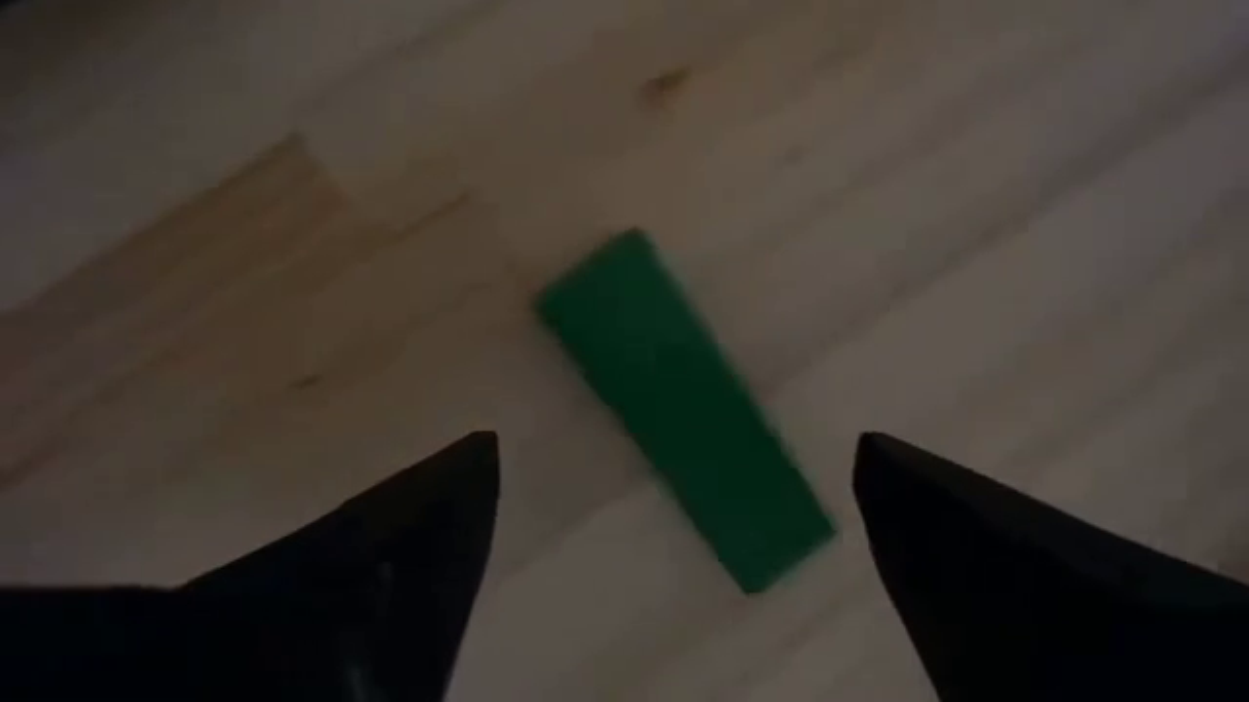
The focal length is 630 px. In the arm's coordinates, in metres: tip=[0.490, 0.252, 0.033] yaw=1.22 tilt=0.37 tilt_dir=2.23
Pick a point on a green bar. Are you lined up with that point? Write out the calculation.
Green bar: at (680, 439)
Where the gripper would land: (659, 446)
Gap right in the image ≈ 0.004 m
Gap up in the image ≈ 0.001 m
Image right, in the arm's axes = (cos(yaw), sin(yaw)) = (cos(1.22), sin(1.22)) = (0.344, 0.939)
Image up, in the arm's axes = (-sin(yaw), cos(yaw)) = (-0.939, 0.344)
Move = gap right × image right + gap up × image up = 0.004 × (0.344, 0.939) + 0.001 × (-0.939, 0.344) = (0.000, 0.004) m
Target = tip + move = (0.490, 0.252) + (0.000, 0.004) = (0.490, 0.256) m
Distance to move = √(0.000² + 0.004²) = 0.004 m
Lined up (within 0.02 m)? 0.004 < 0.02, so yes
